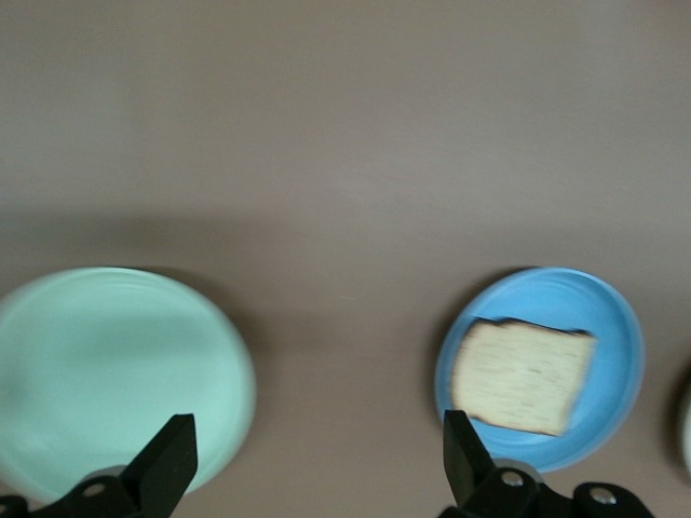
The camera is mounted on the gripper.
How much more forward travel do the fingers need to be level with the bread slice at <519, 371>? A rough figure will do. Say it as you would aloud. two hundred seventeen millimetres
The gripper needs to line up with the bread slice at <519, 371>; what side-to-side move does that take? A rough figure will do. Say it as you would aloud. right one hundred sixty-eight millimetres
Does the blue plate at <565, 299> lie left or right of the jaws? right
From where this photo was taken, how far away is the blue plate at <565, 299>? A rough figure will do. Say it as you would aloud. three hundred ninety-nine millimetres
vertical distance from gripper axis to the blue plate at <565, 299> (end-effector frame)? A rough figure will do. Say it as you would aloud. up seven millimetres
